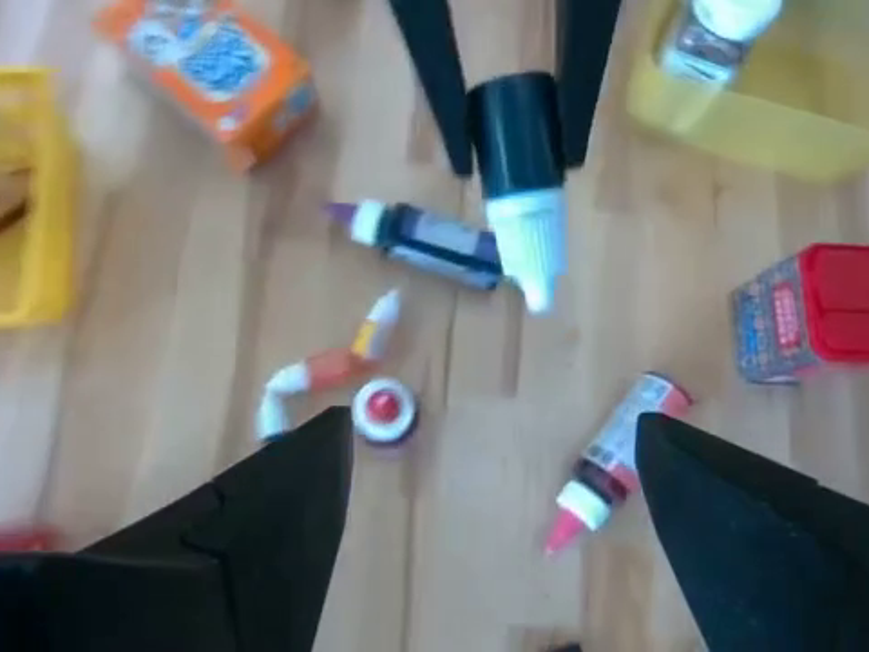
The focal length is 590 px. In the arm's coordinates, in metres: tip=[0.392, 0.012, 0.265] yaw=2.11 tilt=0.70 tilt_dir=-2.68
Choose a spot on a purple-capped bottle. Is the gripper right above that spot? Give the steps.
Purple-capped bottle: at (424, 243)
Spot straight below the gripper: (432, 510)
Offset right in the image ~ -0.009 m
Offset up in the image ~ 0.151 m
Image right, in the arm's axes = (cos(yaw), sin(yaw)) = (cos(2.11), sin(2.11)) = (-0.513, 0.858)
Image up, in the arm's axes = (-sin(yaw), cos(yaw)) = (-0.858, -0.513)
Move = offset right * image right + offset up * image up = -0.009 * (-0.513, 0.858) + 0.151 * (-0.858, -0.513) = (-0.125, -0.085) m
Goal = tip + move = (0.392, 0.012) + (-0.125, -0.085) = (0.267, -0.073) m
Distance to move = sqrt((-0.125)**2 + (-0.085)**2) = 0.151 m
Lined up (within 0.02 m)? 0.151 >= 0.02, so no
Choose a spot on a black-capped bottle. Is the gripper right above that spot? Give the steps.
Black-capped bottle: at (520, 207)
Spot straight below the gripper: (432, 510)
Offset right in the image ~ 0.005 m
Offset up in the image ~ 0.046 m
Image right, in the arm's axes = (cos(yaw), sin(yaw)) = (cos(2.11), sin(2.11)) = (-0.513, 0.858)
Image up, in the arm's axes = (-sin(yaw), cos(yaw)) = (-0.858, -0.513)
Move = offset right * image right + offset up * image up = 0.005 * (-0.513, 0.858) + 0.046 * (-0.858, -0.513) = (-0.042, -0.019) m
Goal = tip + move = (0.392, 0.012) + (-0.042, -0.019) = (0.350, -0.007) m
Distance to move = sqrt((-0.042)**2 + (-0.019)**2) = 0.046 m
Lined up (within 0.02 m)? 0.046 >= 0.02, so no
